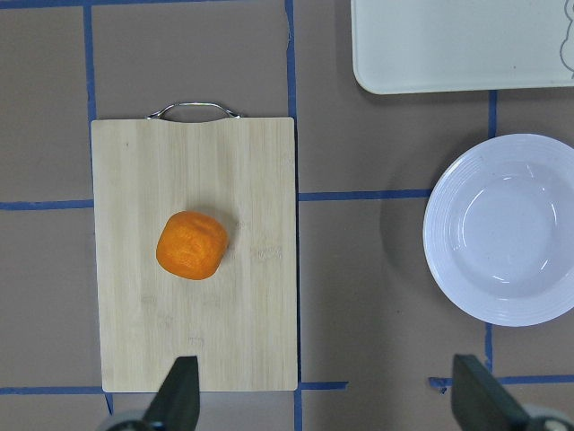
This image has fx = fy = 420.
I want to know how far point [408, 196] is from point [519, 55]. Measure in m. 0.210 meters
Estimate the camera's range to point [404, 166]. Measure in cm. 50.4 centimeters
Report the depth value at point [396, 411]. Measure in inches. 20.7 inches
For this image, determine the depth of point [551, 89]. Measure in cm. 49.6 centimeters
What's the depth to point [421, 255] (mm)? 512 millimeters
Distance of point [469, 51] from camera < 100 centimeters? Yes
